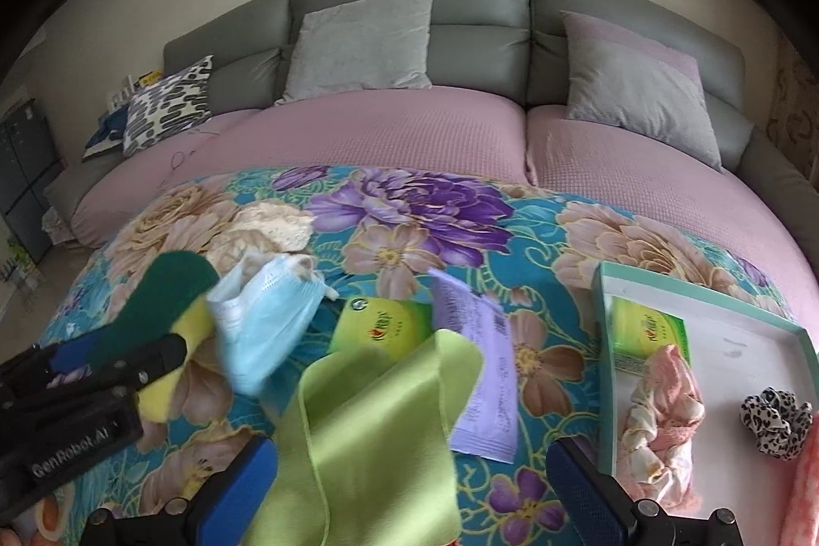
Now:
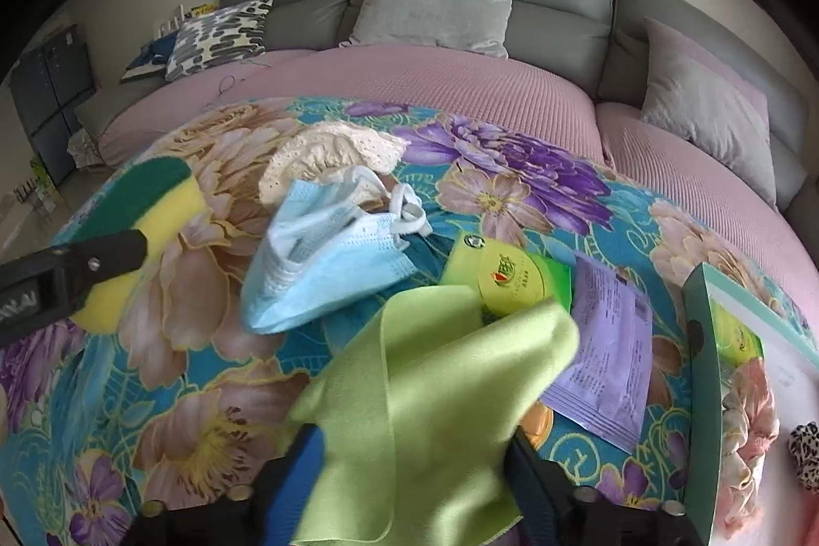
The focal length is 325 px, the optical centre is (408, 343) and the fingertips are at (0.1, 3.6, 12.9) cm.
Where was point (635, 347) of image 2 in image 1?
[500, 364]
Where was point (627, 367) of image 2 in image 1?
[495, 386]
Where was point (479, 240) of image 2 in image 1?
[363, 302]
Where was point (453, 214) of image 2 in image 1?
[355, 275]
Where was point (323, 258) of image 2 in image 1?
[252, 338]
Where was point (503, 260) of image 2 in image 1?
[381, 316]
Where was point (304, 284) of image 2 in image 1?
[241, 359]
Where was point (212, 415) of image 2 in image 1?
[189, 466]
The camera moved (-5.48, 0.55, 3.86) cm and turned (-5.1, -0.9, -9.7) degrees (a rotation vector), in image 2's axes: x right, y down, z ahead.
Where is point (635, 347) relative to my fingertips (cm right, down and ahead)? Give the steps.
Same point in image 1: (500, 364)
Lens distortion: too large to triangulate
Depth ≈ 13.6 cm
Right of the camera ≈ 11.5 cm
Down from the camera ≈ 0.2 cm
Offset = (right, down, depth) − fingertips = (11.5, 0.2, 13.6) − (0.1, 3.6, 12.9) = (11.4, -3.4, 0.7) cm
Between the fingers? no
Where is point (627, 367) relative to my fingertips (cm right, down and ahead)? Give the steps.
Same point in image 1: (495, 386)
Lens distortion: too large to triangulate
Depth ≈ 13.1 cm
Right of the camera ≈ 10.5 cm
Down from the camera ≈ 1.1 cm
Offset = (right, down, depth) − fingertips = (10.5, 1.1, 13.1) − (0.1, 3.6, 12.9) = (10.4, -2.5, 0.2) cm
Between the fingers? no
